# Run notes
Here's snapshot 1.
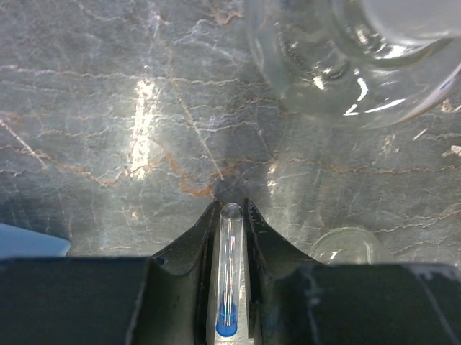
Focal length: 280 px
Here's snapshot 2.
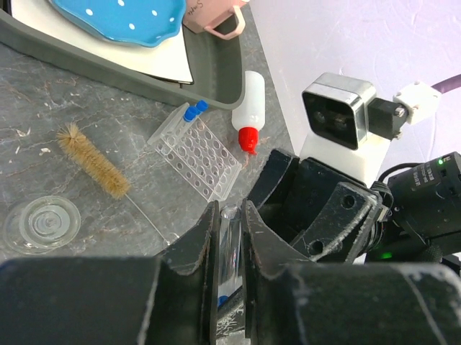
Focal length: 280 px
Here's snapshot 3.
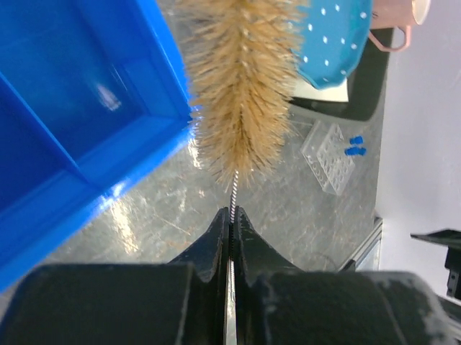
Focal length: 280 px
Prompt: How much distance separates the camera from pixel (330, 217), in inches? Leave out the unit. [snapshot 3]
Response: 23.9

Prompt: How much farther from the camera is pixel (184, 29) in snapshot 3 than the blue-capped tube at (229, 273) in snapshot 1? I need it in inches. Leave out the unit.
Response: 4.5

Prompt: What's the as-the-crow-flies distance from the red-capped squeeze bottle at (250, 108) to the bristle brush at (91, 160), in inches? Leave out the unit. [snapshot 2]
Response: 10.9

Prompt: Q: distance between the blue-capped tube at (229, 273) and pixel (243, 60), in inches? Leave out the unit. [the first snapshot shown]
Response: 4.5

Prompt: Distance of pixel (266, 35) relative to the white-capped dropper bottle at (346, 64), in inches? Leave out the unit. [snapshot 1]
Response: 1.5

